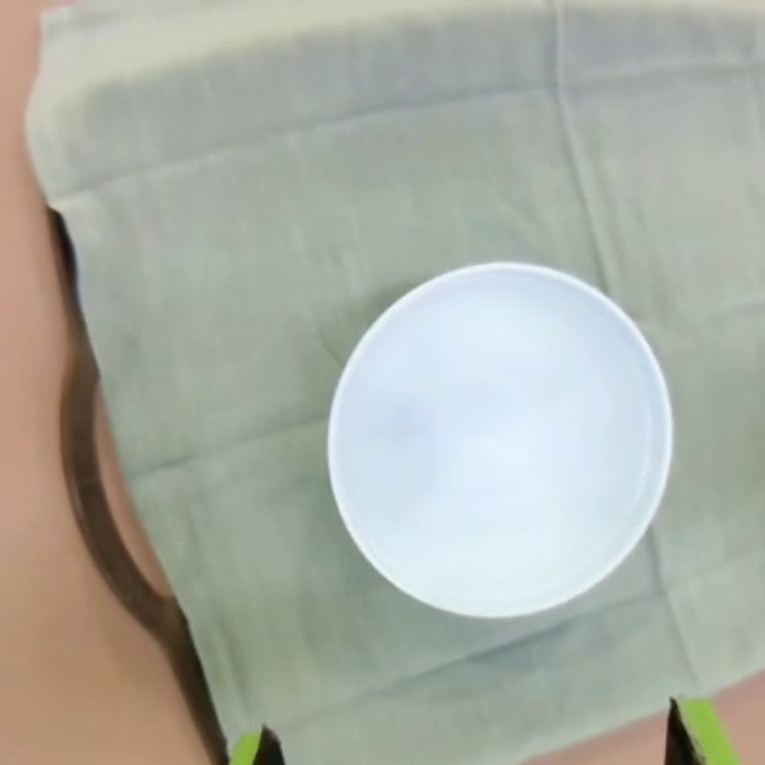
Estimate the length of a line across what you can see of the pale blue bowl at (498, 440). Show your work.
Physical size ≈ 12.8 cm
Opposite edges: (499, 262), (499, 617)
Size in pixels = 617 - 262 = 355 px
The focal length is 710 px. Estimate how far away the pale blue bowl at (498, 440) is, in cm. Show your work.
Depth = focal length × physical size / size in pixels = 710 × 12.8 / 355 = 25.6 cm
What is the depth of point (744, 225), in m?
0.29
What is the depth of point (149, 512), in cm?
25.1
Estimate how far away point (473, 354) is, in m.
0.26
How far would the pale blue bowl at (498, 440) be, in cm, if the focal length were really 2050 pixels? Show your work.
Depth = focal length × physical size / size in pixels = 2050 × 12.8 / 355 = 73.9 cm
